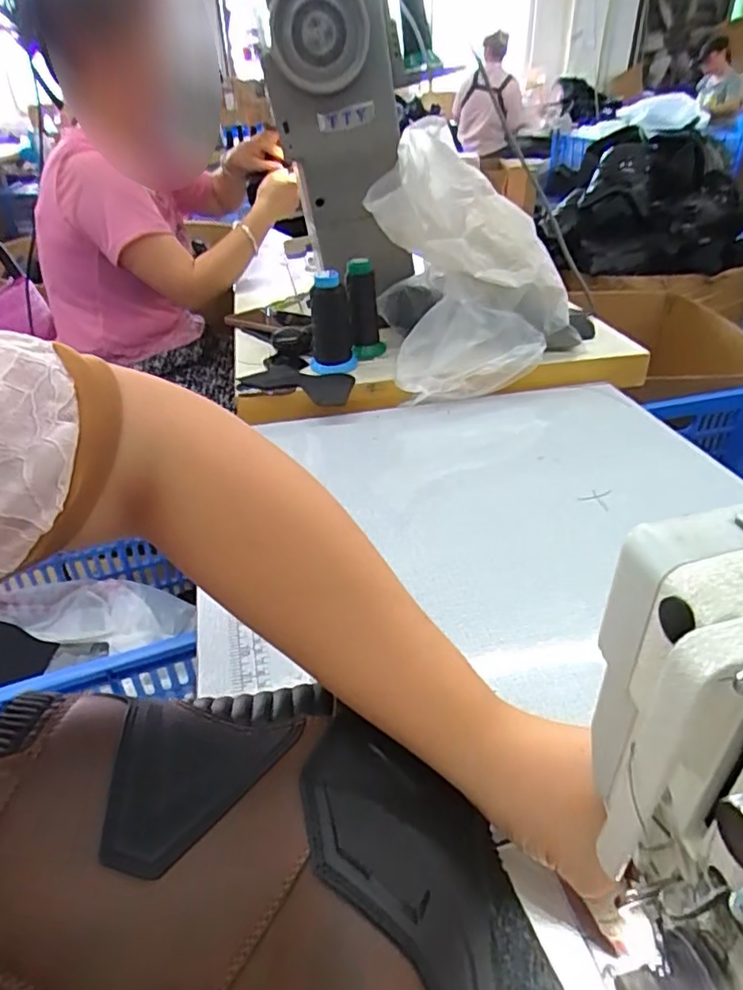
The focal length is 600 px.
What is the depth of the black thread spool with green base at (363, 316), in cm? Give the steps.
Edges: (355, 259), (371, 359)
True span ≈ 13.2 cm
Span in the image = √((371 - 355)² + (359 - 259)²) = 101 px
Distance from the camera = focal length · true span / span in the image = 600 · 13.2 / 101 = 78.4 cm
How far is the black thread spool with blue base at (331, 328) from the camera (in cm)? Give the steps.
Edges: (333, 270), (333, 373)
True span ≈ 13.1 cm
Span in the image = 373 - 270 = 103 px
Distance from the camera = focal length · true span / span in the image = 600 · 13.1 / 103 = 76.3 cm
